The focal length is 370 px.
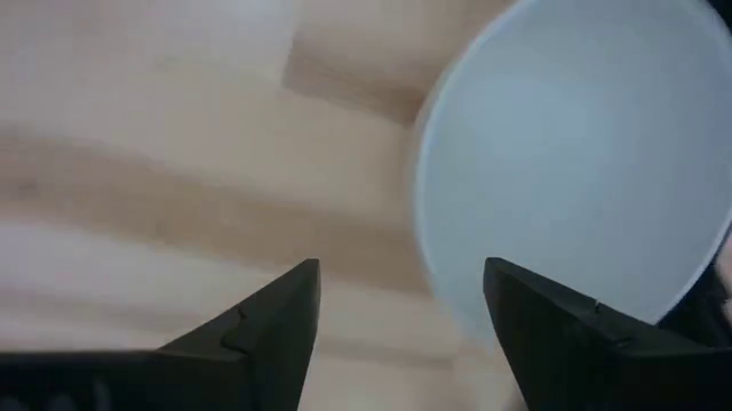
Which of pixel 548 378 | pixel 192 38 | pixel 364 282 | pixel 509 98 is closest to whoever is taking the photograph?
pixel 548 378

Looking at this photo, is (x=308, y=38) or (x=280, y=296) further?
(x=308, y=38)

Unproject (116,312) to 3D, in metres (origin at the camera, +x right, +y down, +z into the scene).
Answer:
(-0.126, 0.053, 0.185)

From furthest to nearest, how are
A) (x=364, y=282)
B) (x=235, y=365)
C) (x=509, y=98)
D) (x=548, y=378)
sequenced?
1. (x=364, y=282)
2. (x=509, y=98)
3. (x=548, y=378)
4. (x=235, y=365)

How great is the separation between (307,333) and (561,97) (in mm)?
174

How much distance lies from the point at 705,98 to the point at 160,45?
0.793 feet

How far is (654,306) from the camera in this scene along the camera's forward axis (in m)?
0.181

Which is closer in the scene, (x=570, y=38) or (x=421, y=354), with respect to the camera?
(x=570, y=38)

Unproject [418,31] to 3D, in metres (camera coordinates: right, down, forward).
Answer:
(0.026, -0.088, 0.185)

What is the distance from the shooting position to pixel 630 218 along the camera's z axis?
190 millimetres

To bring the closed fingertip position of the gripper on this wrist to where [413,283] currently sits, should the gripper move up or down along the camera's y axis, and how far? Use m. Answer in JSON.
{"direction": "down", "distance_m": 0.026}

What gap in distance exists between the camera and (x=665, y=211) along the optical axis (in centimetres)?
18.4

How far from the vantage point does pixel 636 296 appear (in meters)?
0.185

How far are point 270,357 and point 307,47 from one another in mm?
151

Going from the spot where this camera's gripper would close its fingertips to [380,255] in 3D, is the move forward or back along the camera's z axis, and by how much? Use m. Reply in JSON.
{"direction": "forward", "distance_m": 0.100}

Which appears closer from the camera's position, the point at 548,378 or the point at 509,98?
the point at 548,378

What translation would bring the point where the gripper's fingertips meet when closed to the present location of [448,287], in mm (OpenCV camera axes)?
(25, 16, 51)

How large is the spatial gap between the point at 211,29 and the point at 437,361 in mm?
223

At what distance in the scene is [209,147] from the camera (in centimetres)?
17.7

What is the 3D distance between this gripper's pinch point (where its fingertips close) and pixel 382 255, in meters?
0.100

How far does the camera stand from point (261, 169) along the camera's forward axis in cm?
18.4

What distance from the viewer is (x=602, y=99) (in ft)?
0.603

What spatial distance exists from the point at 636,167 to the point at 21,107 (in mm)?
288

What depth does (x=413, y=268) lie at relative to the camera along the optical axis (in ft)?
0.707

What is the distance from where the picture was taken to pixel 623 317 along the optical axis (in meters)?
0.068

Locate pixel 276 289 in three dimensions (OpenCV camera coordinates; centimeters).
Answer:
(-2.0, 1.8, 8.3)

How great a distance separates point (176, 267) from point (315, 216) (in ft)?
0.243
